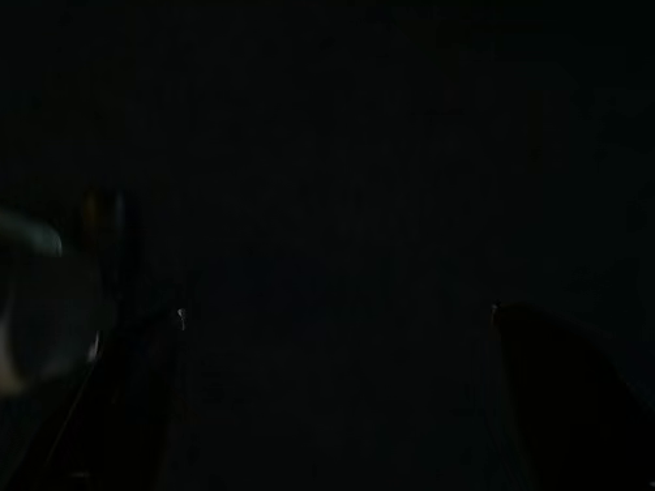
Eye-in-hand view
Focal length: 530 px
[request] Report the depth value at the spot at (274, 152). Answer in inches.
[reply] Roughly 24.6 in
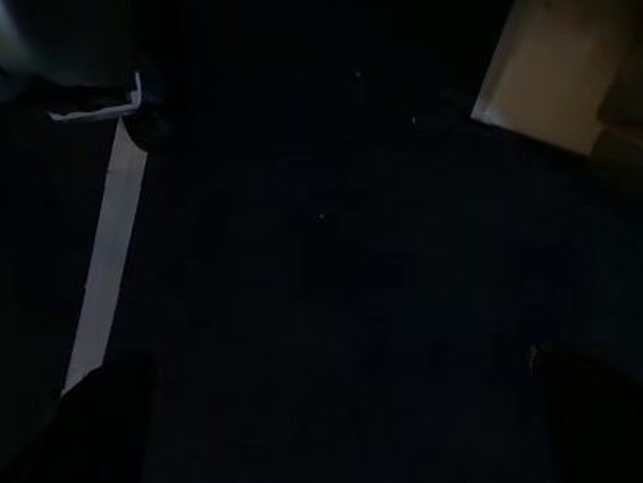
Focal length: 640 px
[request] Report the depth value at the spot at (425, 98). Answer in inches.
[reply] Roughly 21.8 in
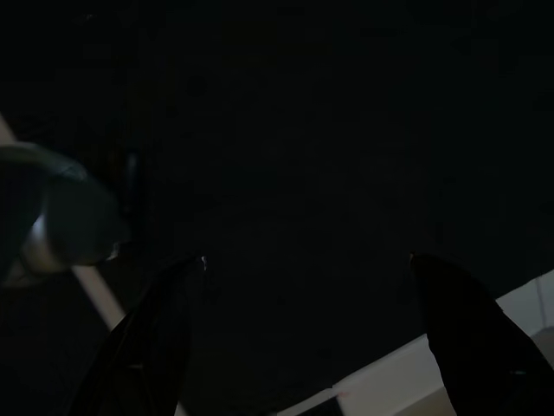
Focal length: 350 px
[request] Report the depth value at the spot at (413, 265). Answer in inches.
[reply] Roughly 4.0 in
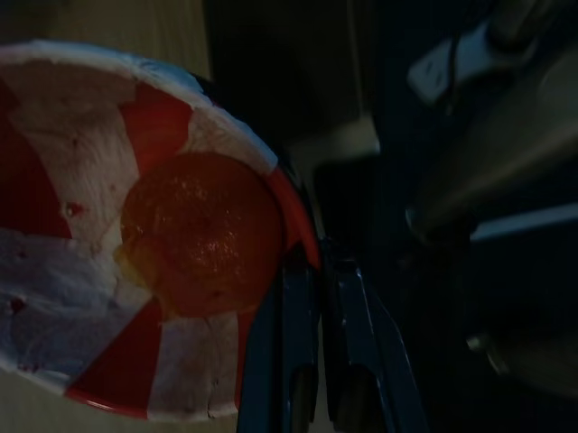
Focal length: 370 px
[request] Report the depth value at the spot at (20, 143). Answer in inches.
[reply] Roughly 4.3 in
